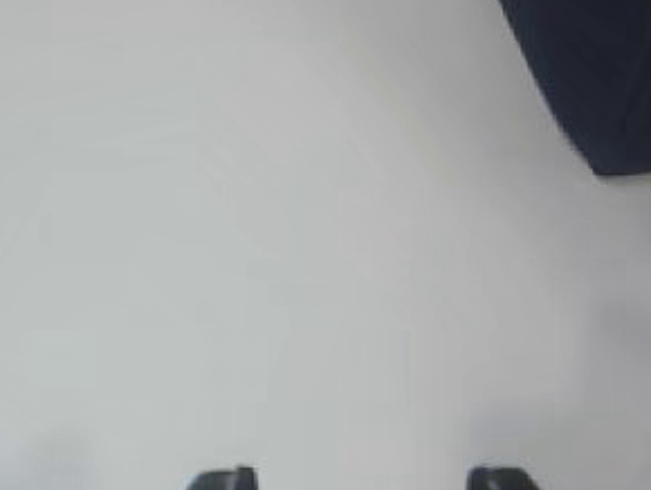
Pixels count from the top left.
> Is the spot at pixel (537, 203) at a shallower depth than the spot at pixel (409, 5)?
yes
> Is the spot at pixel (645, 475) at a shallower depth than the spot at pixel (97, 100)?
yes
> Is the spot at pixel (248, 138) at a shallower depth than the spot at pixel (515, 371)?
no
